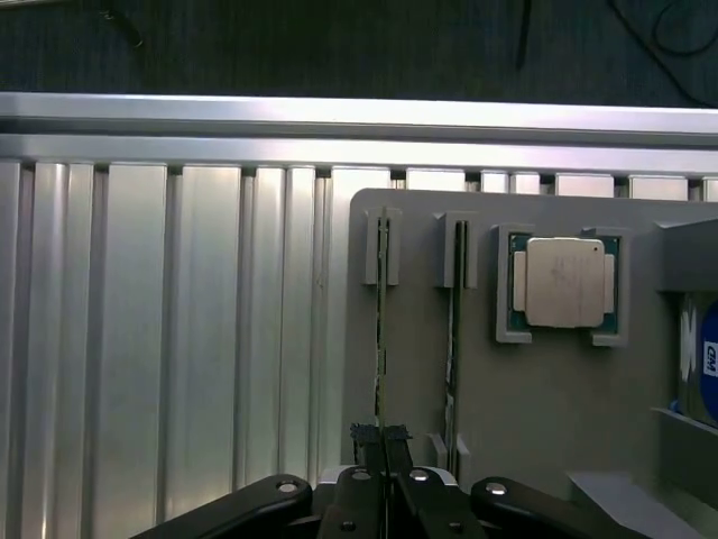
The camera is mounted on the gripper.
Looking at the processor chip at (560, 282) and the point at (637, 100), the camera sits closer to the processor chip at (560, 282).
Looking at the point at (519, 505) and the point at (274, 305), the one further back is the point at (274, 305).
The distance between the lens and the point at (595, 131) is 24 centimetres.
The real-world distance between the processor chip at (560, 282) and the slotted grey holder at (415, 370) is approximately 8 centimetres.
